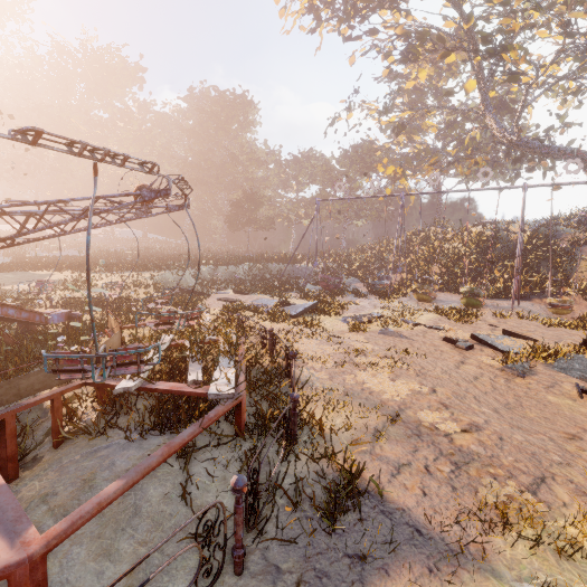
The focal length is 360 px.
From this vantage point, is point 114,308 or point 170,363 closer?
point 170,363

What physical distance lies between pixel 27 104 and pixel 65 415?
59550mm

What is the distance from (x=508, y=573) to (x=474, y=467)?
1.73m

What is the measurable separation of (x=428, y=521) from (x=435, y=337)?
380 inches

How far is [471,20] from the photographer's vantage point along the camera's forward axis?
25635 millimetres

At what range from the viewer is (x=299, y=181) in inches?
2696

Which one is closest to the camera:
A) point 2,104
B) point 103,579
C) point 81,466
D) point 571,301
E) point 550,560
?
point 103,579

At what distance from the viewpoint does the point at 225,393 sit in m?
5.28

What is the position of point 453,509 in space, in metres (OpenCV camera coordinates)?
(1.82, 2.46, 4.33)

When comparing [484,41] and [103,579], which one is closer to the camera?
[103,579]

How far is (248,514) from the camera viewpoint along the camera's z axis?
12.5 feet

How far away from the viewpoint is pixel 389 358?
9.06 metres

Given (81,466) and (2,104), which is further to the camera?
(2,104)

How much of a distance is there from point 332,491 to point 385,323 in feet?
33.5

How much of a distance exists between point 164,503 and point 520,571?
12.1ft

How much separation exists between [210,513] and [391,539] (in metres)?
2.04

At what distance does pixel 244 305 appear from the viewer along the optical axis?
14.7 m

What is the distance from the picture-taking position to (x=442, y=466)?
16.9 ft

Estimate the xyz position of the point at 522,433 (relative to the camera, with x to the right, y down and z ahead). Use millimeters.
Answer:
(3794, 2303, 6272)

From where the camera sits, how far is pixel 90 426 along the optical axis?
5.60m

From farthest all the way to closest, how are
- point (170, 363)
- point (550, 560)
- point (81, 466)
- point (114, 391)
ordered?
point (170, 363)
point (114, 391)
point (81, 466)
point (550, 560)

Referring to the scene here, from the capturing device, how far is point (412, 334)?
13.1 meters

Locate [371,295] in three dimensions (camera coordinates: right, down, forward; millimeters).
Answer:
(5043, 83, 23600)
